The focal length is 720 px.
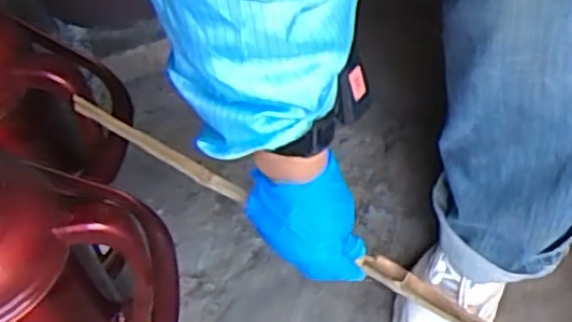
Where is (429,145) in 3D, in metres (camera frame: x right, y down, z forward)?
(0.186, -0.018, 0.923)

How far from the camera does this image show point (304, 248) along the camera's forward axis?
56.0 centimetres

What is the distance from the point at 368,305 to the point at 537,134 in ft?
1.011

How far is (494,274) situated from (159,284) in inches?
12.50

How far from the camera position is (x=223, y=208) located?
2.924ft

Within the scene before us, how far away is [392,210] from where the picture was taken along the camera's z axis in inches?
33.45

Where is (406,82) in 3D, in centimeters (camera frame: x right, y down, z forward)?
(15.8, -10.0, 94.1)

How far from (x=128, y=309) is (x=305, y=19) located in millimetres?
337

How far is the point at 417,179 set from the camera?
0.885 metres

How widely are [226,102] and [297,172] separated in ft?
0.315

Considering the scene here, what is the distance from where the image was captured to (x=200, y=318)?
79.8 cm

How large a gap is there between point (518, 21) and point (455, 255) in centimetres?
32.4

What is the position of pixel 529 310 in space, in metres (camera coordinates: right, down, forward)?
(0.261, 0.160, 0.742)

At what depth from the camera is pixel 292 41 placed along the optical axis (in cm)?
39.8

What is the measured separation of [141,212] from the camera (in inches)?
23.68

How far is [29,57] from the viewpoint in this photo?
2.207 ft

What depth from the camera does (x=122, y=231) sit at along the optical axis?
54.9 centimetres
